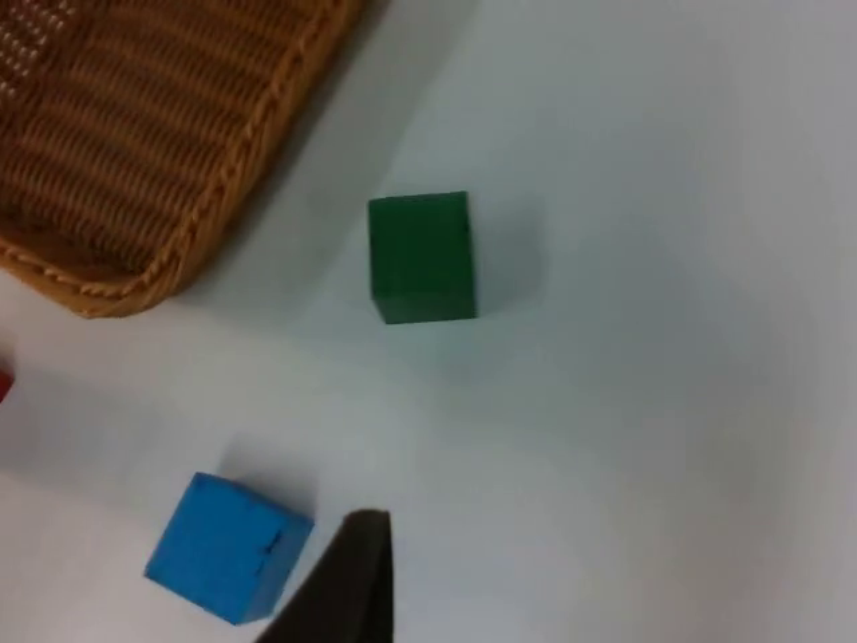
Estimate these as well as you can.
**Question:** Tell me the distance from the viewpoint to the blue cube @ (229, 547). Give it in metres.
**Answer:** I'd say 0.356 metres.

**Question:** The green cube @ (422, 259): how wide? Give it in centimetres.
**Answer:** Approximately 4.9 centimetres.

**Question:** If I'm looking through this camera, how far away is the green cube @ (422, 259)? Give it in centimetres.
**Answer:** Approximately 38.3 centimetres.

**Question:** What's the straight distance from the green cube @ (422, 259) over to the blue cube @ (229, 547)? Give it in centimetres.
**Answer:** Best guess: 15.5 centimetres.

